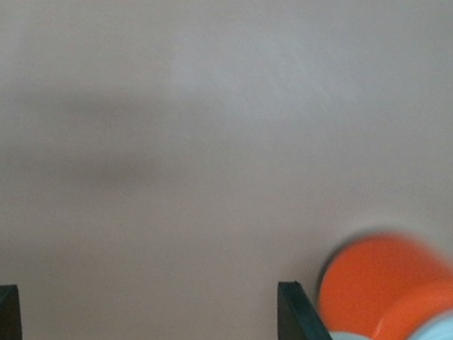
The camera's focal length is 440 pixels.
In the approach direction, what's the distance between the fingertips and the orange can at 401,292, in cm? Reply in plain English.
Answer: Still 27.7 centimeters.
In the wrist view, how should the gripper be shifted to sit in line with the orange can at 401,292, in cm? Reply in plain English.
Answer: That's 24.8 centimeters to the right and 14.5 centimeters down.
